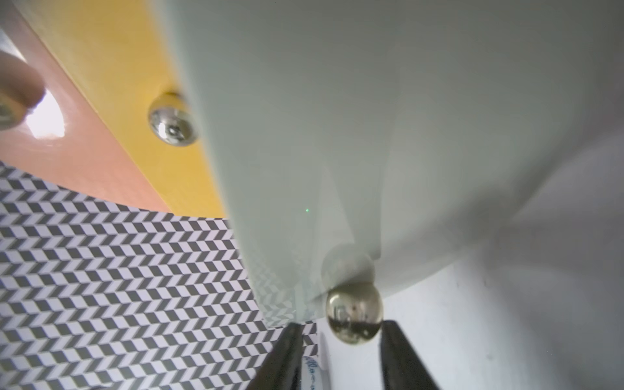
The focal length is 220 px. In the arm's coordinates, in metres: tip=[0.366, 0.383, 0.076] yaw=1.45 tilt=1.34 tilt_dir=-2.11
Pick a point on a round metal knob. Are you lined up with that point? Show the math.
Round metal knob: at (354, 312)
Where the gripper would land, going straight down: (444, 309)
Gap right in the image ≈ 0.017 m (measured in the arm's xy plane; from this camera angle, the point appears left of the landing spot)
Gap up in the image ≈ 0.014 m
Image right, in the arm's axes = (cos(yaw), sin(yaw)) = (cos(1.45), sin(1.45)) = (0.121, 0.993)
Image up, in the arm's axes = (-sin(yaw), cos(yaw)) = (-0.993, 0.121)
Move = gap right × image right + gap up × image up = 0.017 × (0.121, 0.993) + 0.014 × (-0.993, 0.121) = (-0.012, 0.019) m
Goal = tip + move = (0.366, 0.383) + (-0.012, 0.019) = (0.354, 0.402) m
Distance to move = √((-0.012)² + 0.019²) = 0.022 m
Lined up (within 0.02 m)? 0.022 ≥ 0.02, so no
